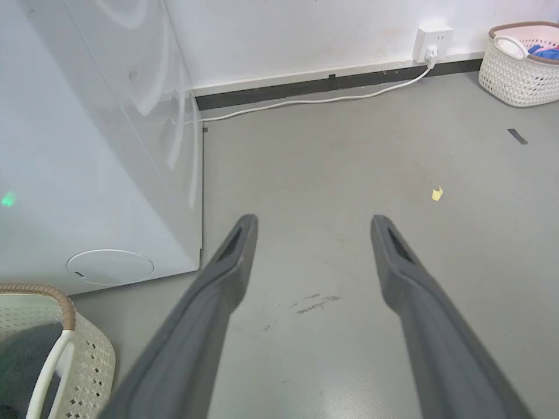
Between the basket near (81, 355) and the wall outlet near (430, 37), the one that comes first in depth is the basket.
Comparing the point at (551, 231) and the washing machine near (51, 146), the smaller distance from the camera belongs to the washing machine near (51, 146).
The point at (330, 113) is at a depth of 80.1 cm.
The camera is separated from the point at (276, 206) by 61.9 cm.
